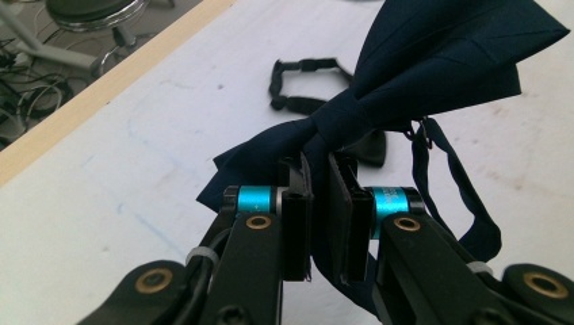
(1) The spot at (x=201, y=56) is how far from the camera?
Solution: The camera is 33.7 centimetres from the spot at (x=201, y=56).
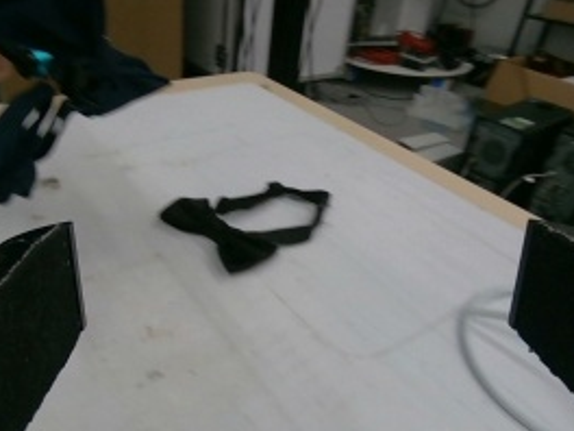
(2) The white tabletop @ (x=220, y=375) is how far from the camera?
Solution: The camera is 26.4 centimetres from the white tabletop @ (x=220, y=375).
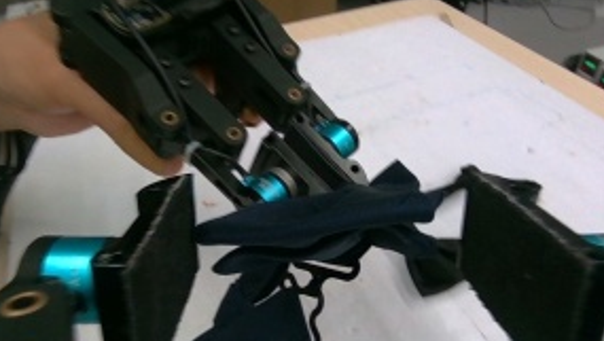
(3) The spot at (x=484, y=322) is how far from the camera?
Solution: The camera is 27.3 centimetres from the spot at (x=484, y=322).
